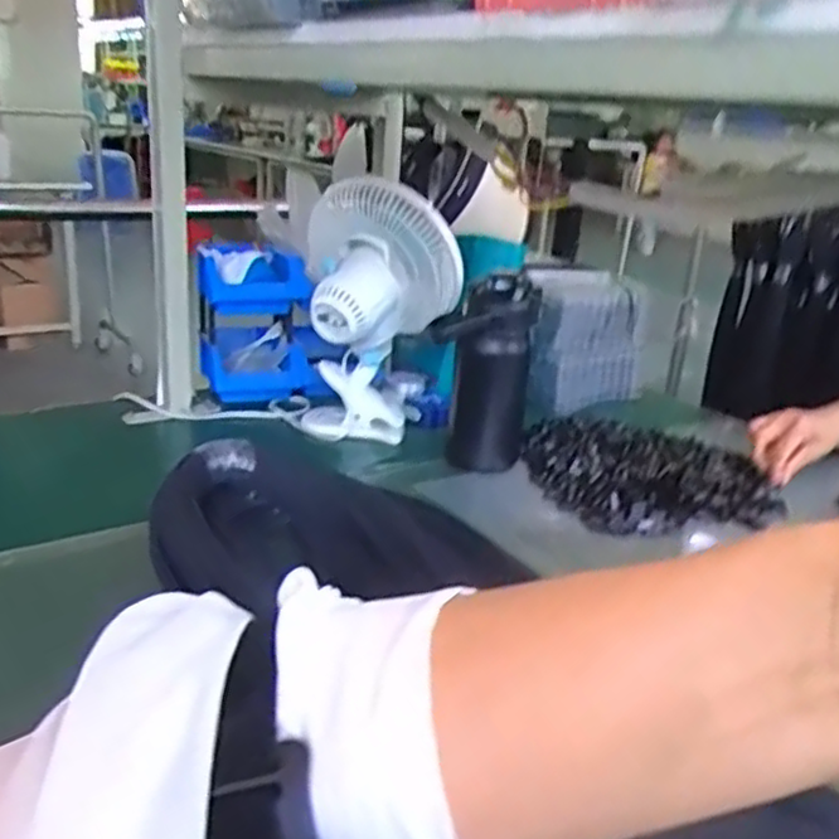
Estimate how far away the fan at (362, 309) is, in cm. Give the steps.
Endpoints: (386, 179), (377, 441)
Real span ~ 34.7 cm
Span in the image = sqrt((386 - 377)**2 + (441 - 179)**2) = 262 px
Focal length ~ 840 px
Depth = focal length * real span / span in the image = 840 * 34.7 / 262 = 111.3 cm
